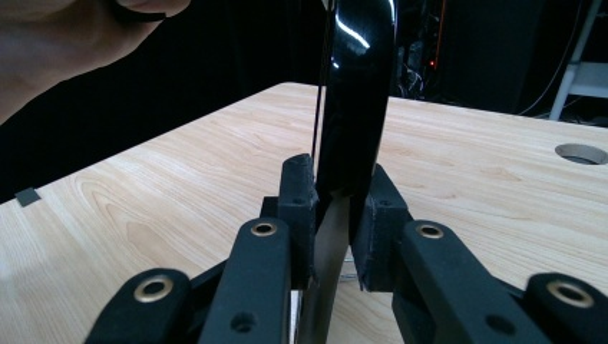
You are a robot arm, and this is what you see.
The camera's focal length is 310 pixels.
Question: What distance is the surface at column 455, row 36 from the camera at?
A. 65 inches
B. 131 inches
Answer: A. 65 inches

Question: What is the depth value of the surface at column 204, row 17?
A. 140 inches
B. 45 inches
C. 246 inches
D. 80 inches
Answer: B. 45 inches

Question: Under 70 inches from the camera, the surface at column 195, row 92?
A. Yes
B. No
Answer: A. Yes

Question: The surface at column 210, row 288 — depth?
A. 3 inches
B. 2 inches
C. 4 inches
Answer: A. 3 inches

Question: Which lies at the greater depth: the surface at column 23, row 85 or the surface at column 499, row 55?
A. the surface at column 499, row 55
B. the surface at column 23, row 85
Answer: A. the surface at column 499, row 55

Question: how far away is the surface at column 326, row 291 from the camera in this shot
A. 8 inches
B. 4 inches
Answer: B. 4 inches

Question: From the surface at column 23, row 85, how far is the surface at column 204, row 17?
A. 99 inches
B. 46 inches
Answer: B. 46 inches

